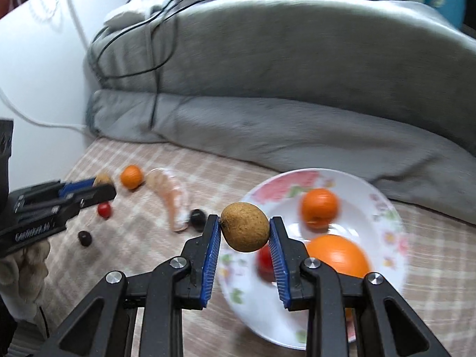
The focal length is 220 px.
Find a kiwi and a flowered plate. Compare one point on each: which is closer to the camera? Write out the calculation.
Kiwi: pixel (244, 227), depth ≈ 11.1 cm
Flowered plate: pixel (368, 219), depth ≈ 18.9 cm
Comparison: 11.1 < 18.9
Answer: kiwi
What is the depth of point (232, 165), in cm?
29.8
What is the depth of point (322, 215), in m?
0.186
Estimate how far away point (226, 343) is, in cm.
15.2
